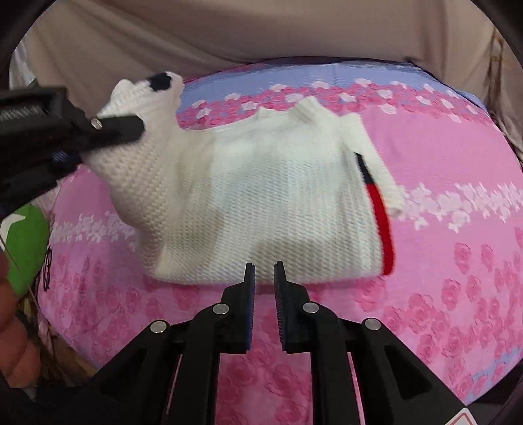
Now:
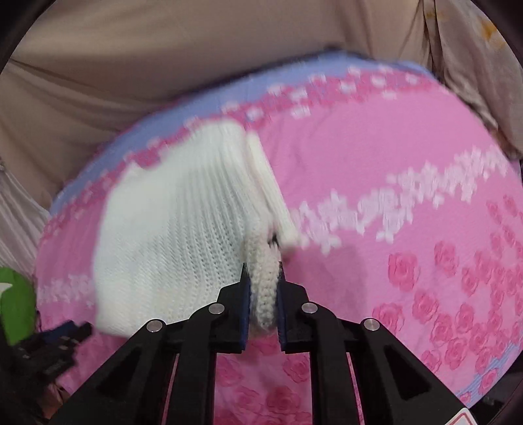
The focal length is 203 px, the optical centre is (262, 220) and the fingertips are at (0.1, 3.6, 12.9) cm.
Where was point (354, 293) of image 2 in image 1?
[433, 265]
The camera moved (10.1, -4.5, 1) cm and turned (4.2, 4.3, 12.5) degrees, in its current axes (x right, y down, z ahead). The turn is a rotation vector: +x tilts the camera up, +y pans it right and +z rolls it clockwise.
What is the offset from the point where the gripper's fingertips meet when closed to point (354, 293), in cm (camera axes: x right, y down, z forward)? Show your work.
Same point in image 1: (433, 265)
Lens distortion: too large to triangulate
Depth: about 16.2 cm
Right of the camera: about 8.3 cm
Down from the camera: about 6.6 cm
Offset = (right, down, depth) - fingertips = (8.3, 6.6, 16.2) - (0.1, 3.6, 12.9) = (8.2, 3.0, 3.3) cm
Would the fingertips close on that exact spot? no
